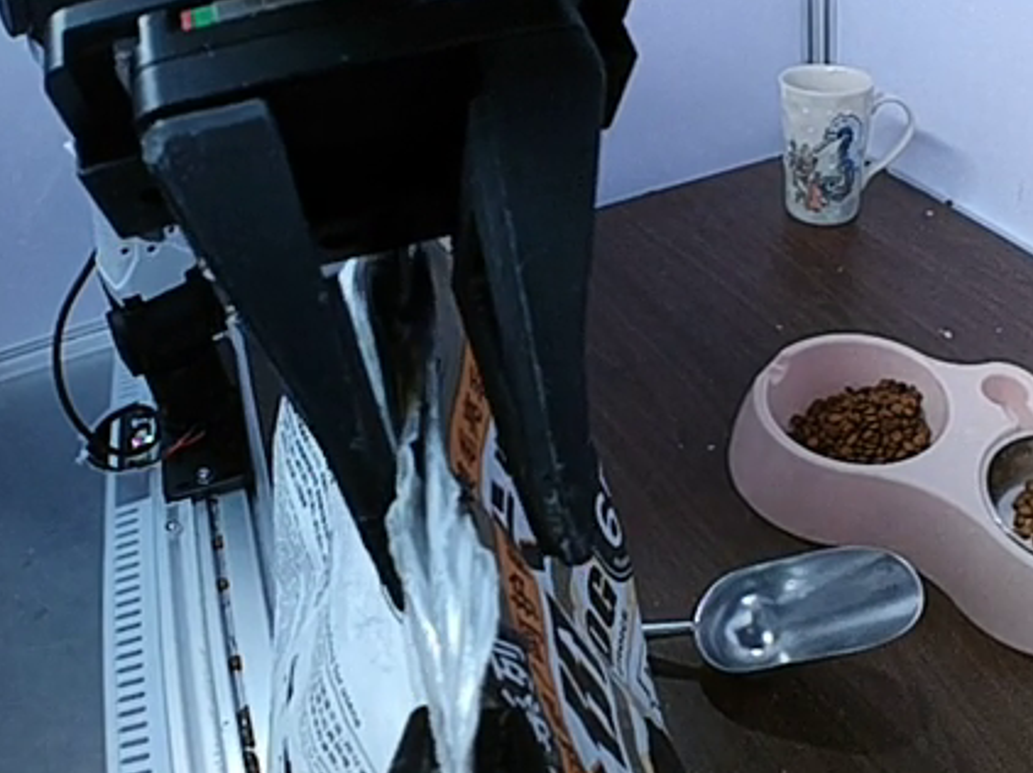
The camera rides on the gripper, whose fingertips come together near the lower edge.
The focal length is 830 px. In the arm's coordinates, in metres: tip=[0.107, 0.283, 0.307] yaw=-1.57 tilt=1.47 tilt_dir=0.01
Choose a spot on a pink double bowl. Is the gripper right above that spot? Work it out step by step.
Pink double bowl: pixel (938, 507)
Spot straight below the gripper: (470, 739)
Gap right in the picture: about 0.231 m
Gap up in the picture: about 0.234 m
Picture right, in the arm's axes = (cos(yaw), sin(yaw)) = (cos(-1.57), sin(-1.57)) = (0.001, -1.000)
Picture up, in the arm's axes = (-sin(yaw), cos(yaw)) = (1.000, 0.001)
Move = gap right * picture right + gap up * picture up = 0.231 * (0.001, -1.000) + 0.234 * (1.000, 0.001) = (0.234, -0.231) m
Target = tip + move = (0.107, 0.283) + (0.234, -0.231) = (0.341, 0.052) m
Length of the move = sqrt(0.234^2 + (-0.231)^2) = 0.329 m
Lined up (within 0.02 m)? 0.329 >= 0.02, so no
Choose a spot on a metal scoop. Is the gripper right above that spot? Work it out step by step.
Metal scoop: pixel (845, 600)
Spot straight below the gripper: (470, 739)
Gap right in the picture: about 0.156 m
Gap up in the picture: about 0.188 m
Picture right, in the arm's axes = (cos(yaw), sin(yaw)) = (cos(-1.57), sin(-1.57)) = (0.001, -1.000)
Picture up, in the arm's axes = (-sin(yaw), cos(yaw)) = (1.000, 0.001)
Move = gap right * picture right + gap up * picture up = 0.156 * (0.001, -1.000) + 0.188 * (1.000, 0.001) = (0.188, -0.156) m
Target = tip + move = (0.107, 0.283) + (0.188, -0.156) = (0.295, 0.127) m
Length of the move = sqrt(0.188^2 + (-0.156)^2) = 0.244 m
Lined up (within 0.02 m)? 0.244 >= 0.02, so no
